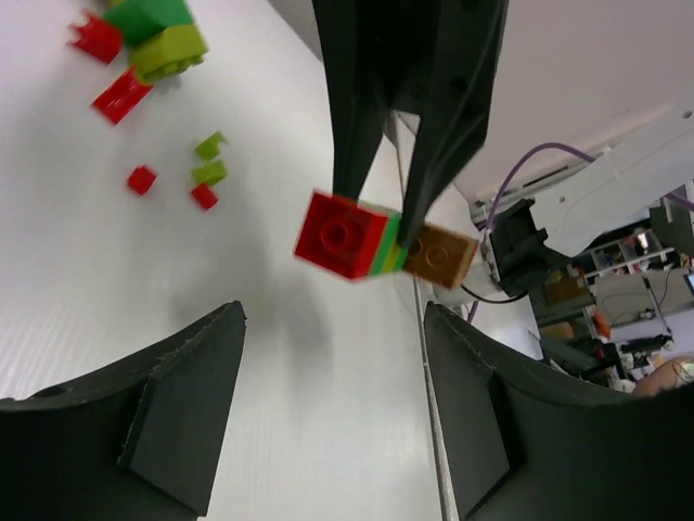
1. What depth would a depth sensor at the camera report for the surface at [56, 259]? No need to be exact. Tell me briefly.
It's about 8 inches away.
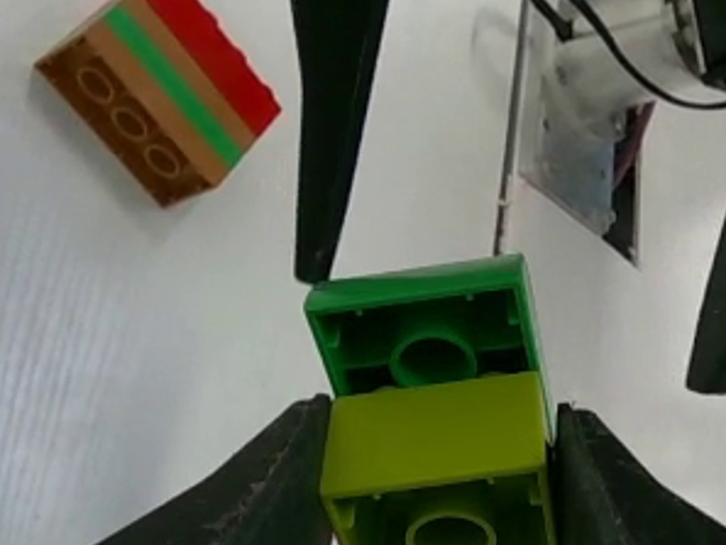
2. What depth would a depth sensor at the camera report for the surface at [453, 370]? No need to be exact. Tell me briefly.
It's about 6 inches away.
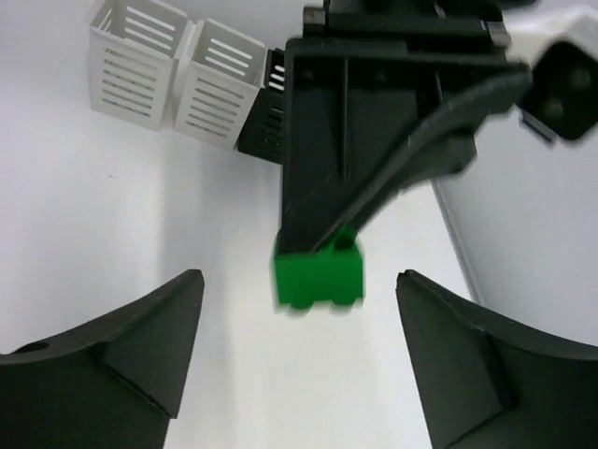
3. What depth would a depth sensor at the camera report for the surface at [554, 221]? No need to be exact. Tell me briefly.
It's about 20 inches away.
